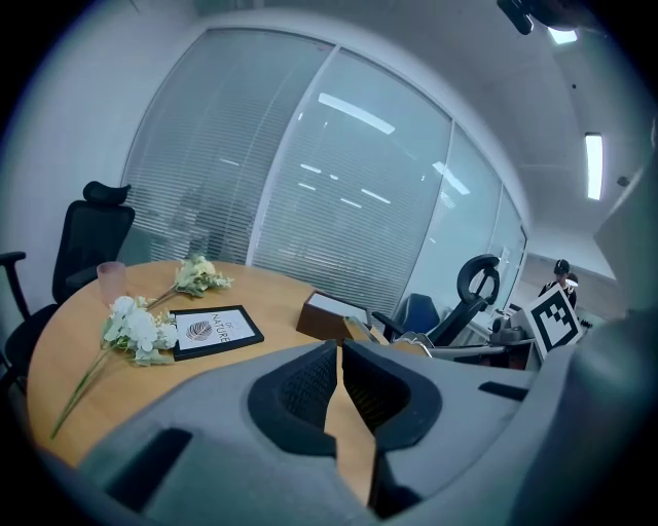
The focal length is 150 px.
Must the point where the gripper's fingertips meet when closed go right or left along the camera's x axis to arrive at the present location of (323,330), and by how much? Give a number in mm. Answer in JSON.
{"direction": "left", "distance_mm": 35}

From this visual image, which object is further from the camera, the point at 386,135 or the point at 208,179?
the point at 386,135

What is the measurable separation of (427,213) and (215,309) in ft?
4.293

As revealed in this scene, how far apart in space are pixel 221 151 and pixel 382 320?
1380 millimetres

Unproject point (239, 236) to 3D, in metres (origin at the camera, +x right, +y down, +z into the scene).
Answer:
(-0.509, -0.141, 0.765)

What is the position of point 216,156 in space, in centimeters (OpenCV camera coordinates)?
(-63.0, -57.6, 62.8)

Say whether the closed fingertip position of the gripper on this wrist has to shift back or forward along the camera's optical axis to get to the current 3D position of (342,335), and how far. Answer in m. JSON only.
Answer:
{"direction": "forward", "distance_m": 0.306}

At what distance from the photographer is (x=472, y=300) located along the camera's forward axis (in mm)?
327

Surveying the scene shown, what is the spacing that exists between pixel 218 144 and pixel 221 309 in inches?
34.41

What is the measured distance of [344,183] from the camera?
32.99 inches

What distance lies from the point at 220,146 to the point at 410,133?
1.211 meters

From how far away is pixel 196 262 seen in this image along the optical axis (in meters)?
0.411

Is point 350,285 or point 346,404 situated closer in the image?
point 346,404

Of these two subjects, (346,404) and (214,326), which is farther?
(214,326)

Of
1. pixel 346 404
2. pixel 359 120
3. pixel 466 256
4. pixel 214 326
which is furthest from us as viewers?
pixel 466 256

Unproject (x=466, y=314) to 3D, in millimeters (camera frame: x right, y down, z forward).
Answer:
(315, 124, 291)

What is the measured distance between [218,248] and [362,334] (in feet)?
2.936

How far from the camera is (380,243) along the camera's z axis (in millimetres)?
987

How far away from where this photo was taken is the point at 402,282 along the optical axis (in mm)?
1116

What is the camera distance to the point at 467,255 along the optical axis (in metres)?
1.244

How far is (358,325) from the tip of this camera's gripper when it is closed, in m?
0.094

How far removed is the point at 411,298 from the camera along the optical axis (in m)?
1.114

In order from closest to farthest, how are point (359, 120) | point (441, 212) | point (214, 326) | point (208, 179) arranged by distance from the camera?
point (214, 326), point (208, 179), point (359, 120), point (441, 212)

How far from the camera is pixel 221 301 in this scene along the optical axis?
41.7 cm

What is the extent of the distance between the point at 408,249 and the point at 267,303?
97.5 centimetres

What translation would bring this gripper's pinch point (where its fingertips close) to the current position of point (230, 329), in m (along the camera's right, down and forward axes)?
(-0.257, 0.110, 0.213)

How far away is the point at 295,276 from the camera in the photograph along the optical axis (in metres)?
0.897
